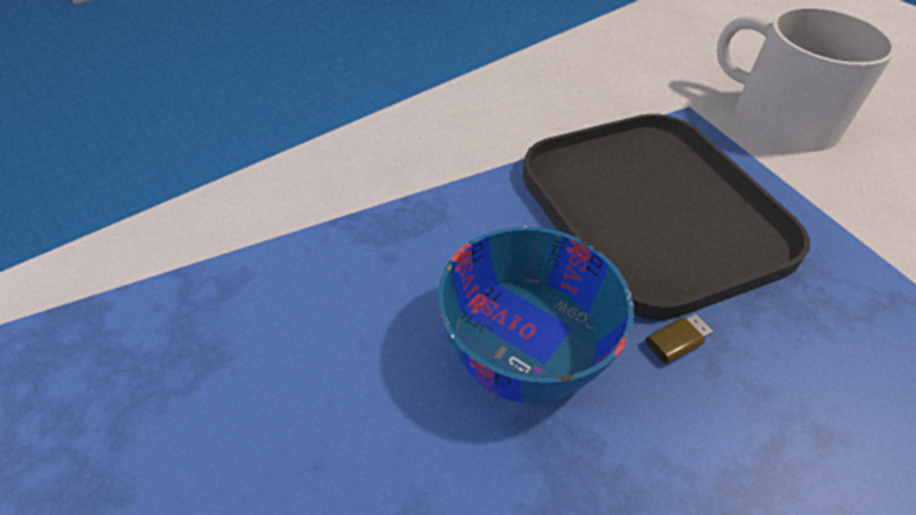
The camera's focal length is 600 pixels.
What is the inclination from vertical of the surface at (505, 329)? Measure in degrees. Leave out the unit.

90

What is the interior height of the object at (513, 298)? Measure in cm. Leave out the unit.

3.6

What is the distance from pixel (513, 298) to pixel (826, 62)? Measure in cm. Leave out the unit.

28.5

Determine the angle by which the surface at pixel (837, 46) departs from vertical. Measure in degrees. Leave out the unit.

0

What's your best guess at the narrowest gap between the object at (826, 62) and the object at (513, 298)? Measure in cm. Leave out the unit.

23.3

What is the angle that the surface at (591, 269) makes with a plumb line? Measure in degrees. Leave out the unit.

12

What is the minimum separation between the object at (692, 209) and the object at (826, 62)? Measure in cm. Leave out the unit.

5.4

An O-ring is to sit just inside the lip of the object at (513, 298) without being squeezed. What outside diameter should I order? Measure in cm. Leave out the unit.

9.8

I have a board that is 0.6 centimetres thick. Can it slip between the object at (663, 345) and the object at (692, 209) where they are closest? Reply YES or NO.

NO

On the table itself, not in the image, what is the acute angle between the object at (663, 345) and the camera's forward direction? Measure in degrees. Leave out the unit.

58

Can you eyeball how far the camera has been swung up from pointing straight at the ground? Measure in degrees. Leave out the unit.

42

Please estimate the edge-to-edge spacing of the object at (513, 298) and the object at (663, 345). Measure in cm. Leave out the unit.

2.5

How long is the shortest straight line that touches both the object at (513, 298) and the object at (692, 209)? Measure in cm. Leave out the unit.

1.6

